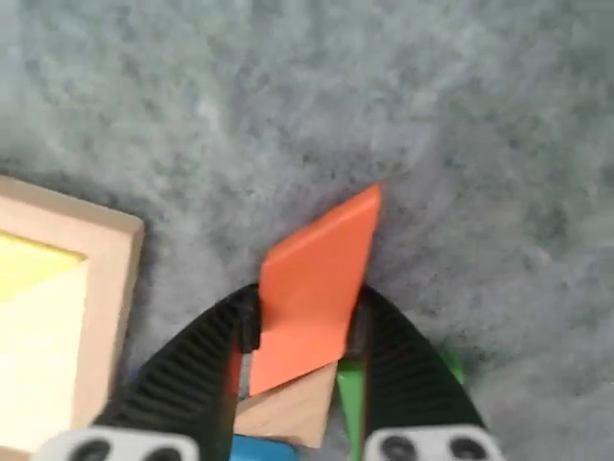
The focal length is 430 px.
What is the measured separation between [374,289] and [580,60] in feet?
0.229

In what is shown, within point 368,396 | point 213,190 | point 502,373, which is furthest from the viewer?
point 502,373

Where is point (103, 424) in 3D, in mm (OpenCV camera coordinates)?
(-35, 35, 77)

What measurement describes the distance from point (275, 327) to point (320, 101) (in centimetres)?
6.0

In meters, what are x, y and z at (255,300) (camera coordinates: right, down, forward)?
(-0.012, 0.019, 0.111)

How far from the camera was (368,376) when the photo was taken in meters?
0.091

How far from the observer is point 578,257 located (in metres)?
0.111

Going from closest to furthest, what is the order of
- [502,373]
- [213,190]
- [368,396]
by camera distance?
[368,396]
[213,190]
[502,373]

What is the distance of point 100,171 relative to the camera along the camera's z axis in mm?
106

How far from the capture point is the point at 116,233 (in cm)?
10.6

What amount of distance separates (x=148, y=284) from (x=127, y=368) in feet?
0.119

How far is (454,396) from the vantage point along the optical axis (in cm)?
8.6

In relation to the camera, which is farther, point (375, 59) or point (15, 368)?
point (15, 368)

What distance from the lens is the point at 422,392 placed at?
0.087m

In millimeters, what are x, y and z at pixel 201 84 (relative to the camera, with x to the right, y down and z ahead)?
(-22, -30, 94)

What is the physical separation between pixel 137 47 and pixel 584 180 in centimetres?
10.3

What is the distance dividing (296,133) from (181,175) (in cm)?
3.0

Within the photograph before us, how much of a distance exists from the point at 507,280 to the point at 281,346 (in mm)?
63

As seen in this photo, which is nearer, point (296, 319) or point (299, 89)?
point (299, 89)

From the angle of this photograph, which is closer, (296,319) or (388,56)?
(388,56)

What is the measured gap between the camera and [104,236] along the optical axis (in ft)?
0.348

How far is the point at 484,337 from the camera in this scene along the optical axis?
12.6 centimetres

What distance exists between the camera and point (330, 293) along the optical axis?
0.110 meters
